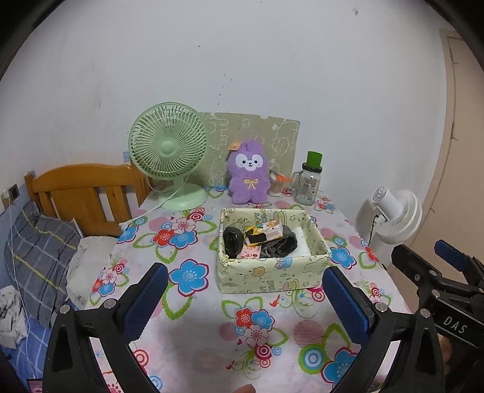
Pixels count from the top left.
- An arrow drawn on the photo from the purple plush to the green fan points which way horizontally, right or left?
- left
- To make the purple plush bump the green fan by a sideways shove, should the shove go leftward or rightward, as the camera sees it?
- leftward
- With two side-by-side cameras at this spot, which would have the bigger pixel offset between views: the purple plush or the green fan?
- the green fan
